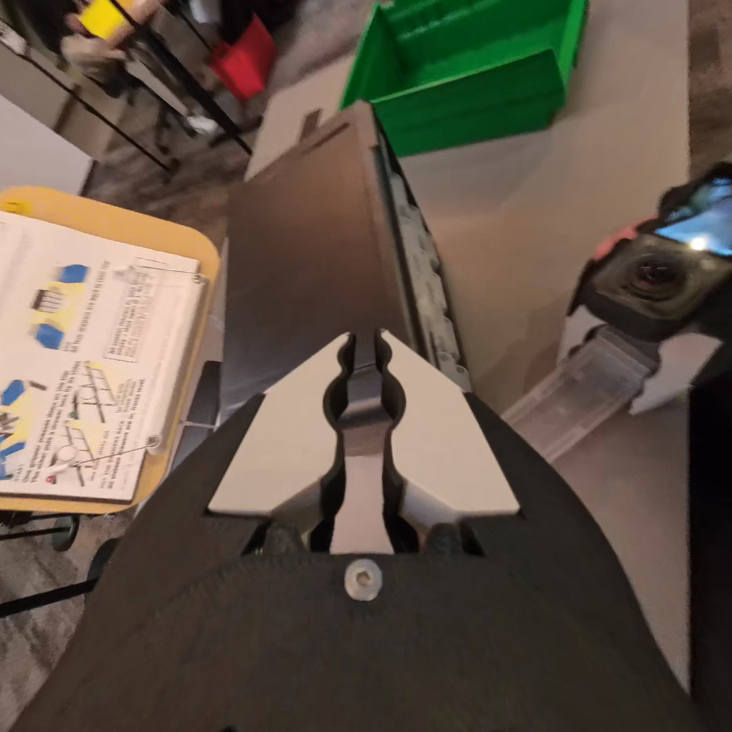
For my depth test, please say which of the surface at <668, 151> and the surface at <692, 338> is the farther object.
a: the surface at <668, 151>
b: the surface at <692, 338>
a
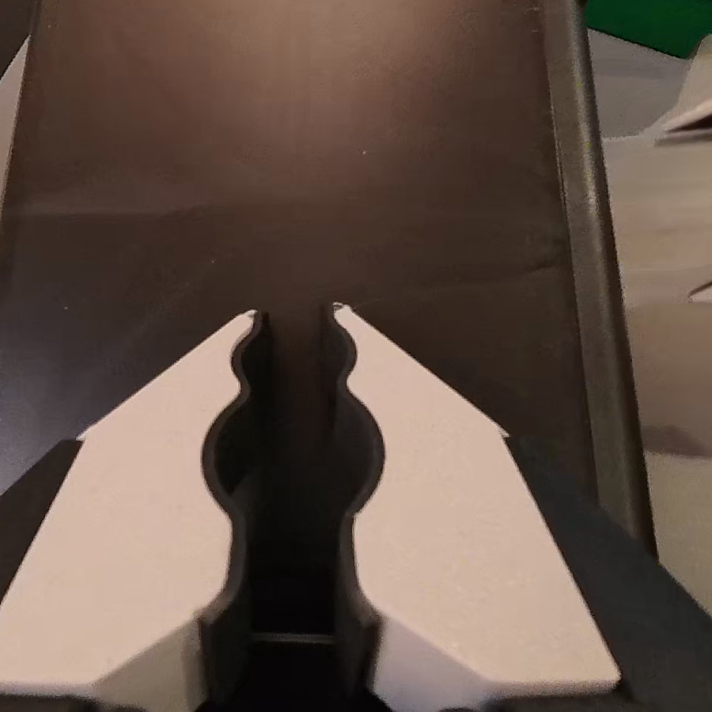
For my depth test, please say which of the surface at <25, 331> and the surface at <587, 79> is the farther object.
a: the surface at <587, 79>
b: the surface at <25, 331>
a
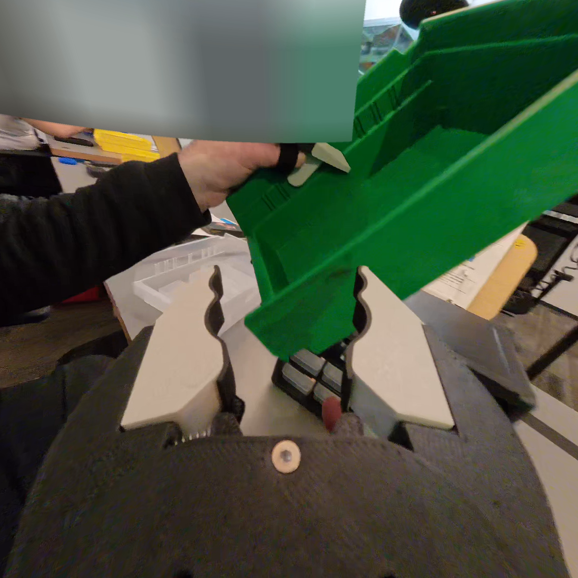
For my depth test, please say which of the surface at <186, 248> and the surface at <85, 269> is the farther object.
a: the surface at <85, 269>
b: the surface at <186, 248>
b
